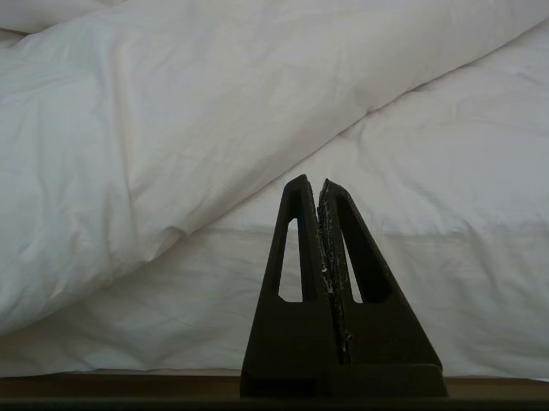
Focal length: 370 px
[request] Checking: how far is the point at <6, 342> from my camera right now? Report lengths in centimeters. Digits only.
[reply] 45.7
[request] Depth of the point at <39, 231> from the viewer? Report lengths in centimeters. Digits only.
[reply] 30.4
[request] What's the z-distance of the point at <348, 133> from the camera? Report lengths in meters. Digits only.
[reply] 0.426
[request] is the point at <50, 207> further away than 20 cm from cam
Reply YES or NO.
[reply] YES
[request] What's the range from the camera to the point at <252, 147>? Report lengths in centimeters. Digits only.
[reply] 33.9
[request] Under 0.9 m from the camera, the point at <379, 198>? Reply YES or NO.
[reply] YES
